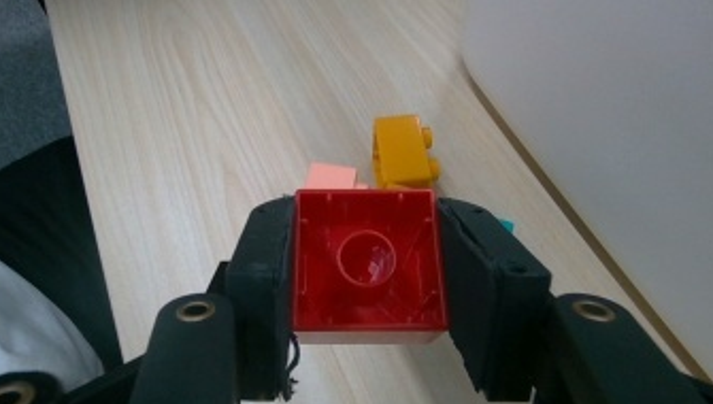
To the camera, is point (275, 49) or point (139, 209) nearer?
point (139, 209)

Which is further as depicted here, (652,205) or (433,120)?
(433,120)

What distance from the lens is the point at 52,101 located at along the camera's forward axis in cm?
106.1

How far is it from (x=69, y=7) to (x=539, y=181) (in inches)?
11.75

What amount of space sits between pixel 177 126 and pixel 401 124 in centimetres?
12.0

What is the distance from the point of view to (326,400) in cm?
17.3

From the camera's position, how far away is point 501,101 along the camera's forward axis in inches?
8.49

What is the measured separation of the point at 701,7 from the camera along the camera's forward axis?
113mm

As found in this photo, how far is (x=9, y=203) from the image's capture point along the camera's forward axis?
296 mm

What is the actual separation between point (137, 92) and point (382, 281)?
211 millimetres

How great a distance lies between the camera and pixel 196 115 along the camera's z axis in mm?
239

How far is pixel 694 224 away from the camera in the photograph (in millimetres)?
143

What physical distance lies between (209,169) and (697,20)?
18.9 centimetres

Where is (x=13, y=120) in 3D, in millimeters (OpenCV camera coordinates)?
(-813, -195, 1038)

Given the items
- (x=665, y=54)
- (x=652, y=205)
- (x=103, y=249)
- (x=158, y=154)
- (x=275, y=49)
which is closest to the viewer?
(x=665, y=54)

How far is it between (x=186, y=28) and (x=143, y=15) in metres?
0.032

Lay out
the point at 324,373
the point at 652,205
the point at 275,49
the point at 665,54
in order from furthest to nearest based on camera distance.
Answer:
the point at 275,49
the point at 324,373
the point at 652,205
the point at 665,54

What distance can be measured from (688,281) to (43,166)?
37.3 cm

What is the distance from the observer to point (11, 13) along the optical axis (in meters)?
1.215

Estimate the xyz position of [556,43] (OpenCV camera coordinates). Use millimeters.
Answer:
(70, -56, 167)

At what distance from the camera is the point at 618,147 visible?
15.9cm

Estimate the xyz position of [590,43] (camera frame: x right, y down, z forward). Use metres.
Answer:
(0.074, -0.050, 0.151)

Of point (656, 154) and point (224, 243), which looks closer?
point (656, 154)
